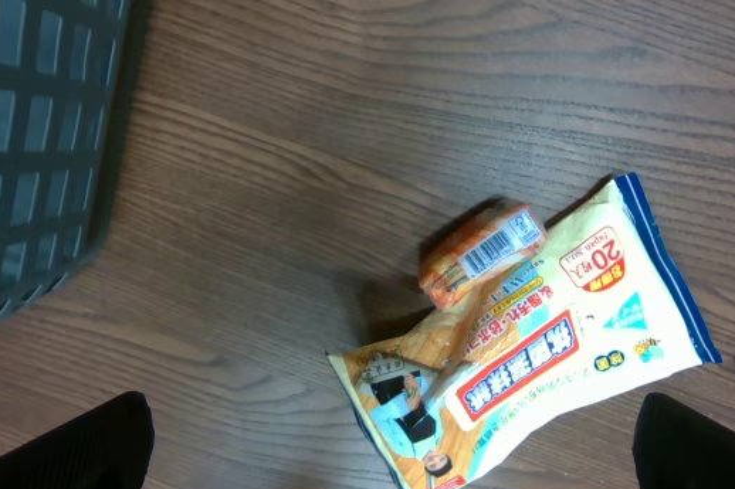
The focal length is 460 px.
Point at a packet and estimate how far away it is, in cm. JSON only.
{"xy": [571, 328], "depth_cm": 28.2}
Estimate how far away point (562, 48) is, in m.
0.280
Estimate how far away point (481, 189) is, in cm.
29.9
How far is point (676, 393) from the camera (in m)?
0.316
